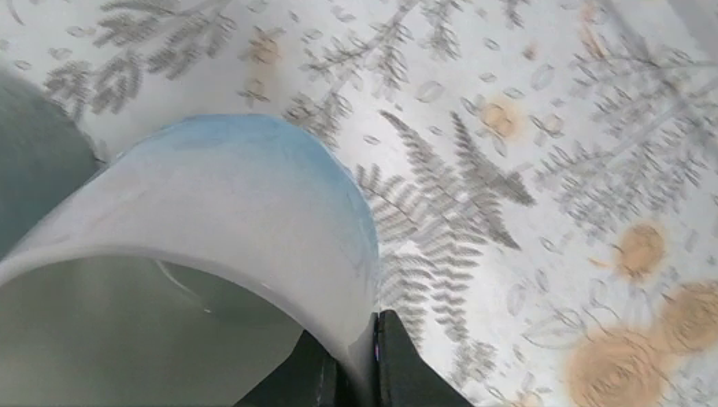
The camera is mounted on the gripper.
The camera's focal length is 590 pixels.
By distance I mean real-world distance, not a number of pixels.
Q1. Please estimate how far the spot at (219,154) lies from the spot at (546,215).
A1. Roughly 151 mm.

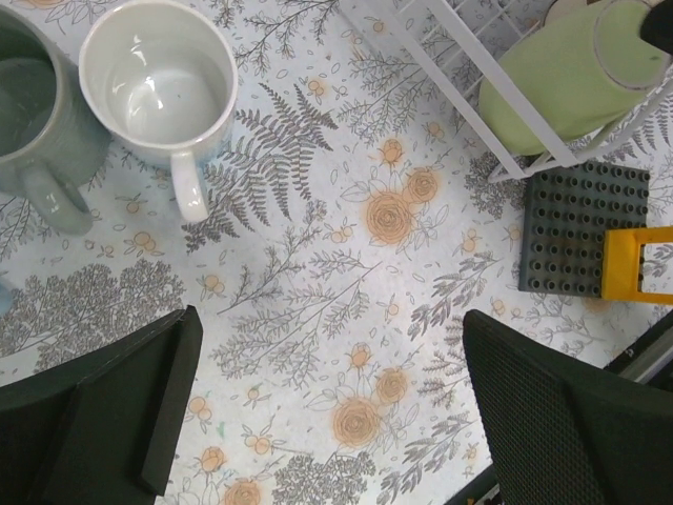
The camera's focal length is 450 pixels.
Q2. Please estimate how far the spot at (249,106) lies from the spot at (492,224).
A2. Roughly 232 mm.

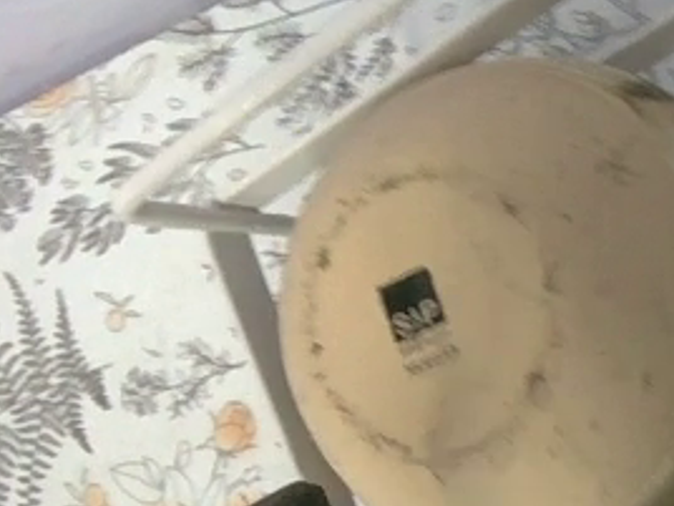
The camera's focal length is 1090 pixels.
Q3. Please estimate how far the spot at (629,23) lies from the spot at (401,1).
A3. Roughly 79 mm.

